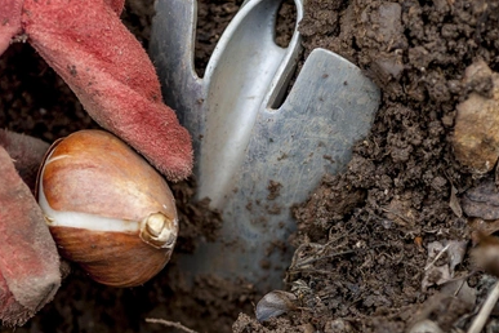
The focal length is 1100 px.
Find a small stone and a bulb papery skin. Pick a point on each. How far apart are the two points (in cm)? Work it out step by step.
Small stone: at (485, 119), depth ≈ 32.5 cm
Bulb papery skin: at (107, 208), depth ≈ 33.1 cm
Offset in the image plane ≈ 11.5 cm
Depth offset = 33.1 − 32.5 = 0.6 cm
Straight-line distance = √(offset in the image plane² + depth offset²) = √(11.5² + 0.6²) = 11.5 cm
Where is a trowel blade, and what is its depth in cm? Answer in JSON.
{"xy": [257, 127], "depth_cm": 35.7}
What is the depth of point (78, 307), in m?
0.392
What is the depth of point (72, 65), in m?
0.326
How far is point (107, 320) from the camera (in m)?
0.401
